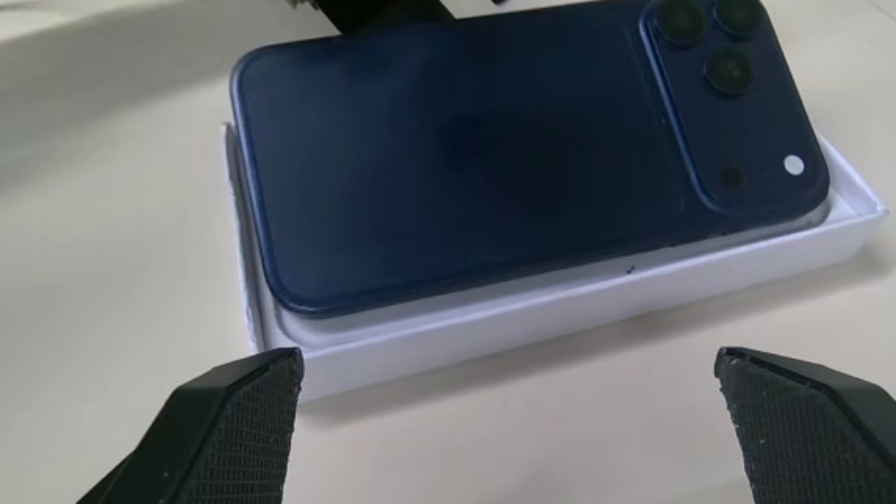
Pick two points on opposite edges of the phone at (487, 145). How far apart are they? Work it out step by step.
True span ≈ 16.1 cm
Edge pixels: (247, 192), (795, 85)
Apparent span = √((795 − 247)² + (192 − 85)²) = 558 px
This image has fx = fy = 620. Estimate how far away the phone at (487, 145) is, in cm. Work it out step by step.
Depth = focal length × true span / apparent span = 620 × 16.1 / 558 = 17.9 cm
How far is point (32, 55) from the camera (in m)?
0.255
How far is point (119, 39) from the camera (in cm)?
25.8
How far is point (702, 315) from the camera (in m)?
0.164
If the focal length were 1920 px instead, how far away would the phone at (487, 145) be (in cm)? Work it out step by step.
Depth = focal length × true span / apparent span = 1920 × 16.1 / 558 = 55.4 cm
